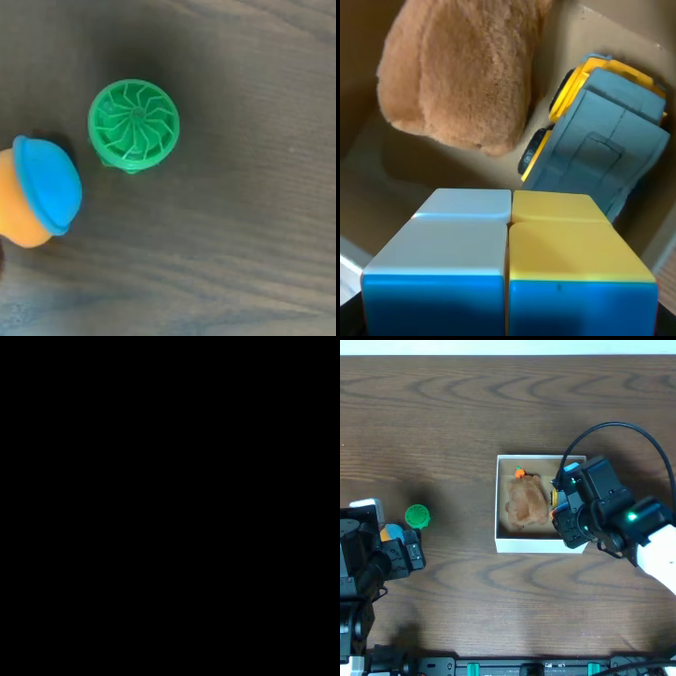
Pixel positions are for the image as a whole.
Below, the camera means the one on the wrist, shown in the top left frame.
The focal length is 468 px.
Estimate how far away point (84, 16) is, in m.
0.300
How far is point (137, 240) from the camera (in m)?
0.271
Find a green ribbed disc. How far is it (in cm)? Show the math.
Pixel: (135, 125)
Endpoints: (112, 83), (153, 165)
Apparent size = sqrt((153 - 112)^2 + (165 - 83)^2) = 92 px
Actual size ≈ 5.2 cm
Distance from the camera = focal length * actual size / apparent size = 468 * 5.2 / 92 = 26.5 cm
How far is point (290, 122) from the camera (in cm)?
30.6
